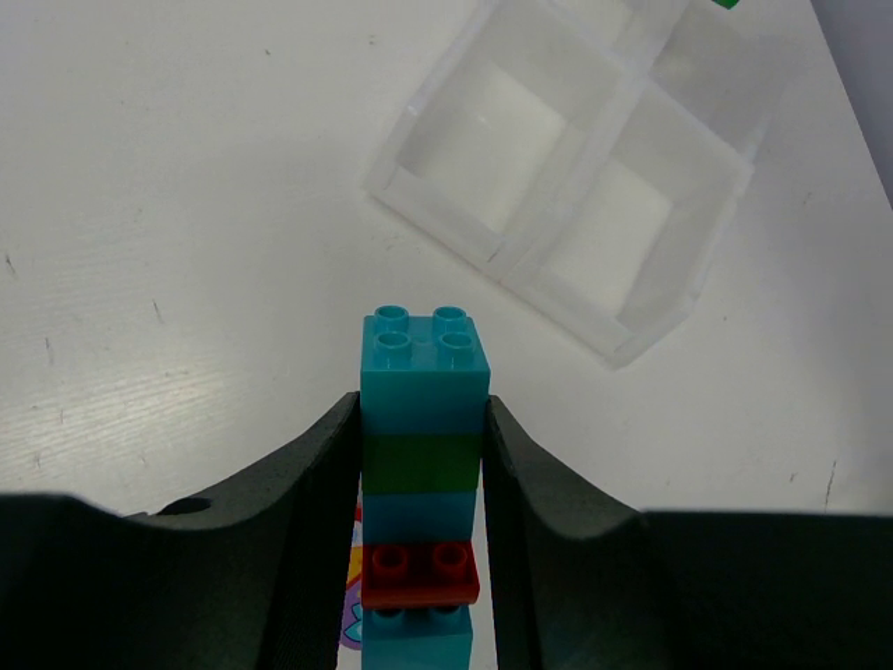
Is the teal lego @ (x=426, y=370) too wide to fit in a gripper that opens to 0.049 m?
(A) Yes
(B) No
B
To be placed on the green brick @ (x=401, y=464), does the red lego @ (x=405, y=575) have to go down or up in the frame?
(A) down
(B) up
B
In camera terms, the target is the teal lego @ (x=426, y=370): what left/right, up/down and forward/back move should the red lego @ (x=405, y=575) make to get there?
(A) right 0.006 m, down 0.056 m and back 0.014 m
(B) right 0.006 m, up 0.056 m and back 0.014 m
B
